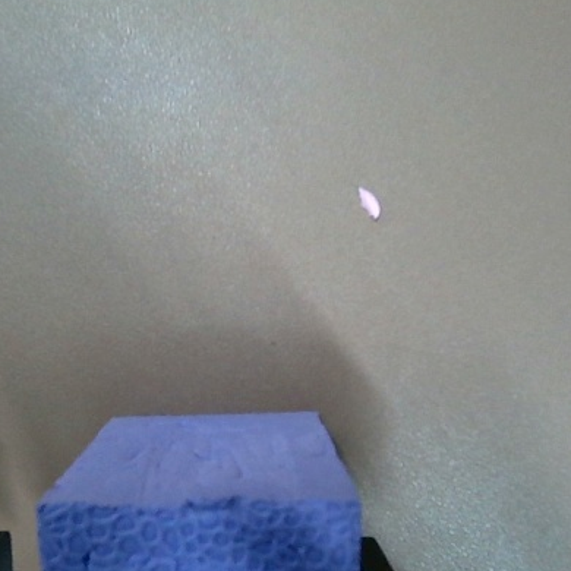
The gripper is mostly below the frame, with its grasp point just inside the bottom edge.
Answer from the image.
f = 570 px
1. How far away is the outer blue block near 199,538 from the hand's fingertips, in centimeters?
6.9
